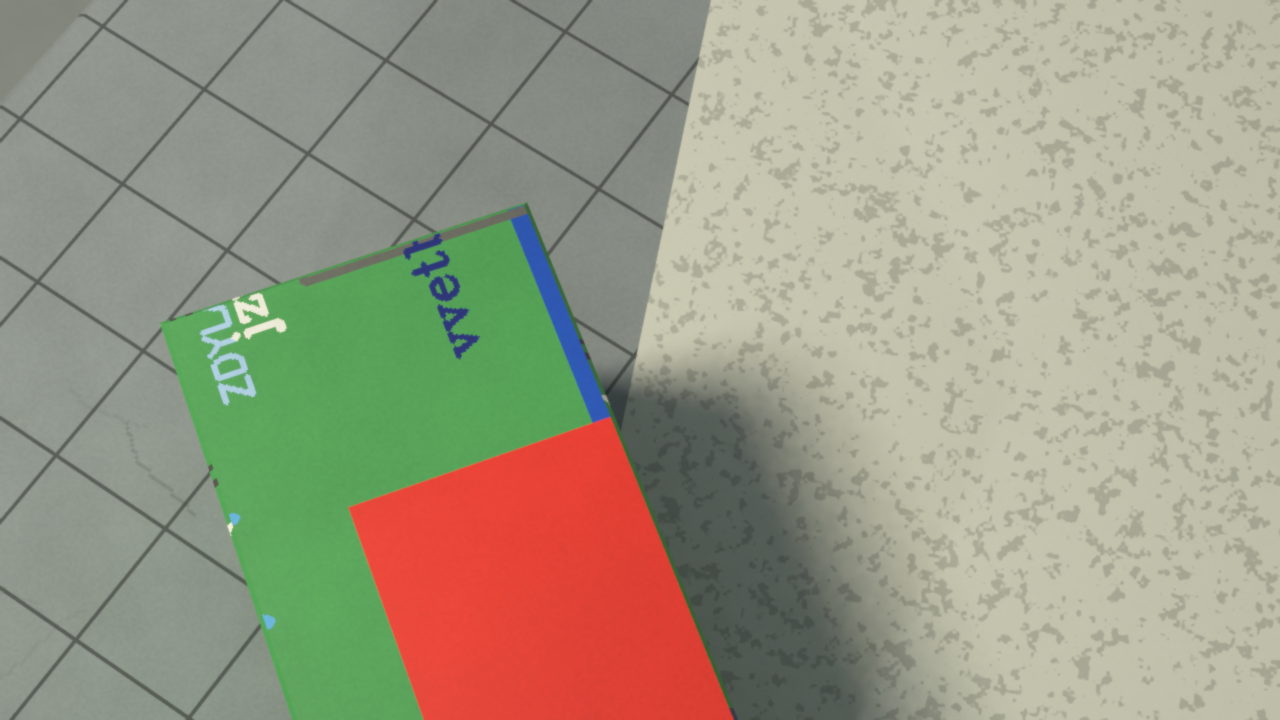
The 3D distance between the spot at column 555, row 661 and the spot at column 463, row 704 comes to 1.6 cm.
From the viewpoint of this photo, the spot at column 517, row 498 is 41.3 cm away.
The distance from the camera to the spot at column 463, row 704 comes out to 39.9 cm.
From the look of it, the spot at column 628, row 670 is 40.1 cm from the camera.
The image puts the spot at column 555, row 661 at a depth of 40.2 cm.
